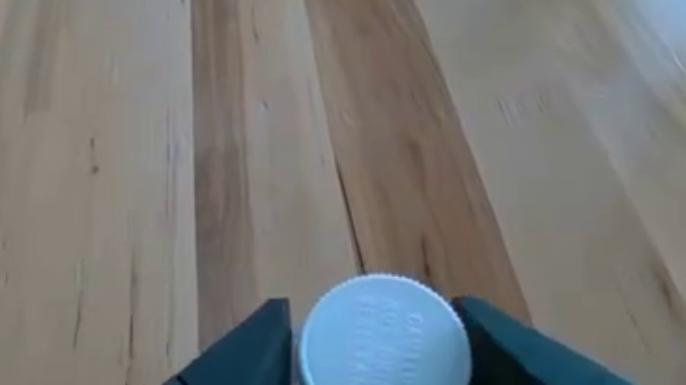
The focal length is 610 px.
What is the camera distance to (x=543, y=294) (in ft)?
0.55

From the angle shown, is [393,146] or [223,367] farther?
[393,146]

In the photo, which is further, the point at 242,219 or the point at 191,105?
the point at 191,105

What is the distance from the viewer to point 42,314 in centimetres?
15.5

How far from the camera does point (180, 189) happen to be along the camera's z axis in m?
0.18

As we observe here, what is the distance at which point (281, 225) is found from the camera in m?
0.18

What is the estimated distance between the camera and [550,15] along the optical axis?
24.1cm

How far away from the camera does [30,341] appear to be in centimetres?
15.1

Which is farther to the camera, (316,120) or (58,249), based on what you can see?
(316,120)

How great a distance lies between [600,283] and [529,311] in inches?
0.92

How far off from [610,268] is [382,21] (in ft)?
0.40

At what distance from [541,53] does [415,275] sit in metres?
0.11

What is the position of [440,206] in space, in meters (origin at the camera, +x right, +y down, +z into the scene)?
(0.029, 0.004, 0.183)

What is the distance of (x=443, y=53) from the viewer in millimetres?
225

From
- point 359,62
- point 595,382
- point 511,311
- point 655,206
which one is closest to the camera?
point 595,382

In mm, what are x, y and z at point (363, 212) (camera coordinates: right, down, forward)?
(6, 6, 180)

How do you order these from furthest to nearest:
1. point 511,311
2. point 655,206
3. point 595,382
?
point 655,206 → point 511,311 → point 595,382

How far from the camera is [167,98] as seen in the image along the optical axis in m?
0.20

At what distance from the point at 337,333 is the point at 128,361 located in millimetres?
81

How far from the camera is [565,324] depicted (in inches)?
6.33

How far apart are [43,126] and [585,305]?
0.17 metres

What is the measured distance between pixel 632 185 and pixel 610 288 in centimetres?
4.0

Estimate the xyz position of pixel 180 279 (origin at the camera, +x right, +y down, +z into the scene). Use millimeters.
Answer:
(-44, 24, 164)
